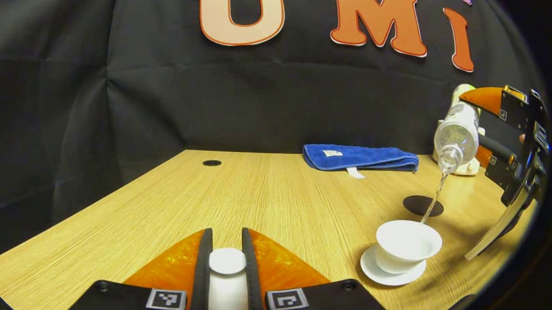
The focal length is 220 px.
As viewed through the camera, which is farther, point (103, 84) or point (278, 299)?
point (103, 84)

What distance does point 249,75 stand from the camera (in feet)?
2.073

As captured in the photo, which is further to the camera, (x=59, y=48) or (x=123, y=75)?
(x=123, y=75)

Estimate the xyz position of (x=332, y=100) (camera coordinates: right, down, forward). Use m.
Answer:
(0.190, -0.194, 0.664)

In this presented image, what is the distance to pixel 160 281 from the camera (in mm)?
75

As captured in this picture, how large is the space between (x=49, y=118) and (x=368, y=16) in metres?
0.990

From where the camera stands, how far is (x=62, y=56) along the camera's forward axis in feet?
0.942

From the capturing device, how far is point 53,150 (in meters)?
0.325

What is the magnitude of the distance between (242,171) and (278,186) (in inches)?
5.09

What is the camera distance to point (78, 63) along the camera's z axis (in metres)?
0.355

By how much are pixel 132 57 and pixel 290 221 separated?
27.80 inches

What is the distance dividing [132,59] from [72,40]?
0.768 ft

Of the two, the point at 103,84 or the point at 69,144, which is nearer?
the point at 69,144

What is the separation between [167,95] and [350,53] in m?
0.622

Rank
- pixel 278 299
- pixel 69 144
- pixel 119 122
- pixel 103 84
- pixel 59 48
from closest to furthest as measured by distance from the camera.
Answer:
pixel 278 299, pixel 59 48, pixel 69 144, pixel 103 84, pixel 119 122

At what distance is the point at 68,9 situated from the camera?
23.4cm

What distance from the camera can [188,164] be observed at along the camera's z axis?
0.606 metres

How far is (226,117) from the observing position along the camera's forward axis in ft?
2.253

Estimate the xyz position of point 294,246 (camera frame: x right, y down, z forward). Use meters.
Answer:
(0.032, 0.140, 0.272)

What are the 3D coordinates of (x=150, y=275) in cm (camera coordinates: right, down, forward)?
(-5.6, 6.9, 7.7)

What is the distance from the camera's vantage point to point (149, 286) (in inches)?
2.71

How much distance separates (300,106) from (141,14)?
0.650 m

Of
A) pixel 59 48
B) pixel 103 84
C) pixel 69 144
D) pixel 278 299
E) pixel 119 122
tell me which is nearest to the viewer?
pixel 278 299
